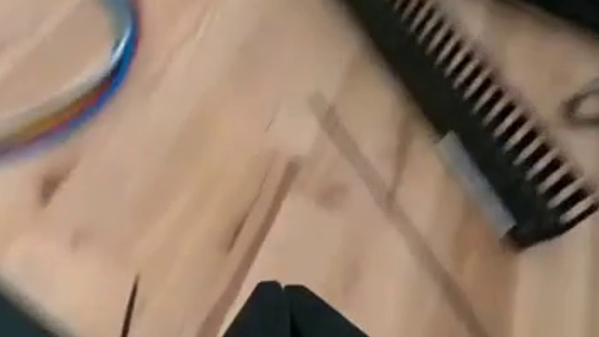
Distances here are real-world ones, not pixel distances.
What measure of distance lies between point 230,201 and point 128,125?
0.09 meters

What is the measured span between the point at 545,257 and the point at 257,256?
0.732 feet

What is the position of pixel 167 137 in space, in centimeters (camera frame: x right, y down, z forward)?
(-9.5, -2.3, 39.2)

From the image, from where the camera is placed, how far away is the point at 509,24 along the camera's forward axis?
1.990 ft

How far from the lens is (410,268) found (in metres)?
0.39

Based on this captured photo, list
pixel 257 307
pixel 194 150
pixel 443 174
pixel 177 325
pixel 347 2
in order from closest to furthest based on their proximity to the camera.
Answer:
pixel 257 307 < pixel 177 325 < pixel 194 150 < pixel 443 174 < pixel 347 2

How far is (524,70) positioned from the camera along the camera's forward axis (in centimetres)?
56.7

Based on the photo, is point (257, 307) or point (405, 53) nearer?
point (257, 307)

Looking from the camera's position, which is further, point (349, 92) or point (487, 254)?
point (349, 92)

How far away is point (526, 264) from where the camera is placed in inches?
16.54

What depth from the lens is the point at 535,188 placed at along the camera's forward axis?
0.41 m

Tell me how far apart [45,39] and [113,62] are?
0.06m

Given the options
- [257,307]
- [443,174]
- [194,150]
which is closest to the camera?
[257,307]

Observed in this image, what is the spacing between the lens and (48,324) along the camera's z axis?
0.948 feet

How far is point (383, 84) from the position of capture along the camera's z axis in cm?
49.4

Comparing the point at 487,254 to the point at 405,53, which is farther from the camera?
the point at 405,53

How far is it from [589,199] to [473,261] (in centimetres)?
9.3

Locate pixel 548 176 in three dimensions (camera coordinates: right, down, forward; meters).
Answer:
(0.178, 0.007, 0.420)

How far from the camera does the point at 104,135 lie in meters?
0.38

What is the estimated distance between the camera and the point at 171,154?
1.261 ft

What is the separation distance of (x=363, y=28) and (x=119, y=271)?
315 millimetres

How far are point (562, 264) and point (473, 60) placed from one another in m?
0.17

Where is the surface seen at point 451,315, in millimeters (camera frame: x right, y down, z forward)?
(101, 99, 375)
